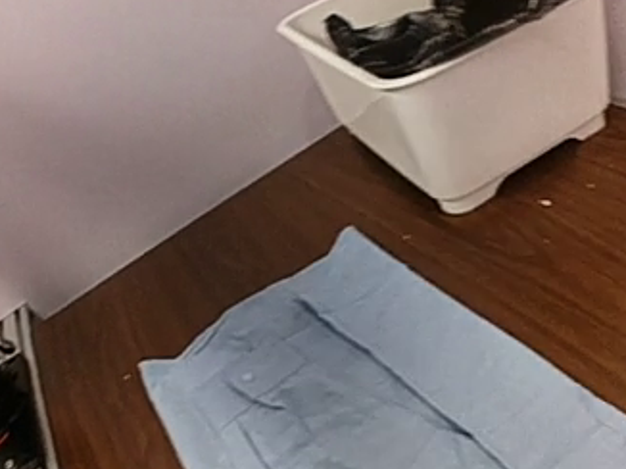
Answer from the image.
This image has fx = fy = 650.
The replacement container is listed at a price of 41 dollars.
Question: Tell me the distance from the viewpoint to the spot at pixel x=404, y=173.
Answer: Roughly 68.6 centimetres from the viewpoint.

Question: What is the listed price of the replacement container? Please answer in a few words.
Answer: 41 dollars

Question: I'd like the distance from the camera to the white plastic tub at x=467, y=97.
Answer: It's 55.3 centimetres away.

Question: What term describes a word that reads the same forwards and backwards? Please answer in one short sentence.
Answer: Such a word is called a palindrome.

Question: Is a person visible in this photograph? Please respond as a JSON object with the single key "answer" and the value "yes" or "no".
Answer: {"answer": "no"}

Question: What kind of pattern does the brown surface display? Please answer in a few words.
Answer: Wood grain

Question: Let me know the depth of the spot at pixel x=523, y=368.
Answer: Around 45.7 centimetres.

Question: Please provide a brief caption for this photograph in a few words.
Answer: Blue sheet and white tub on floor

